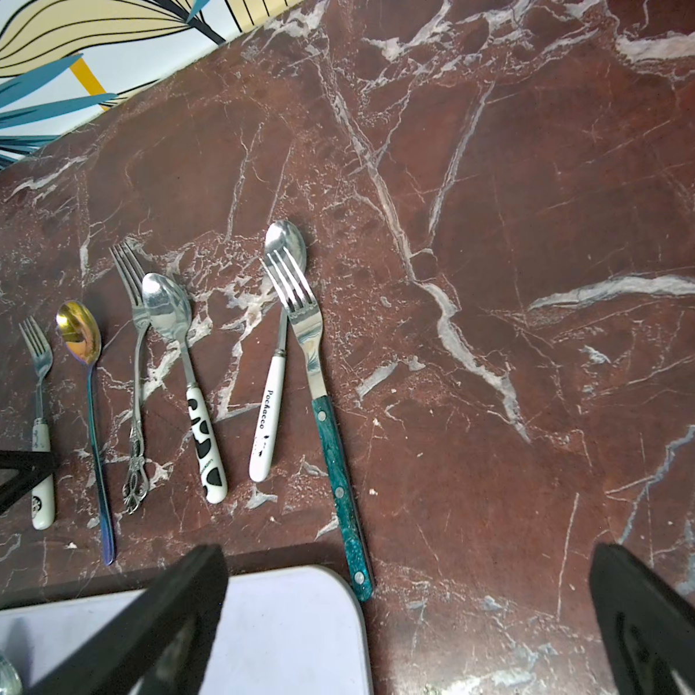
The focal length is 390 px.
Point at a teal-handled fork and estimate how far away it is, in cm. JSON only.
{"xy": [288, 278], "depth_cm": 28.7}
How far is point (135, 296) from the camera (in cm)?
34.9
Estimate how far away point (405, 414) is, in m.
0.25
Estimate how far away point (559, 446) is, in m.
0.22
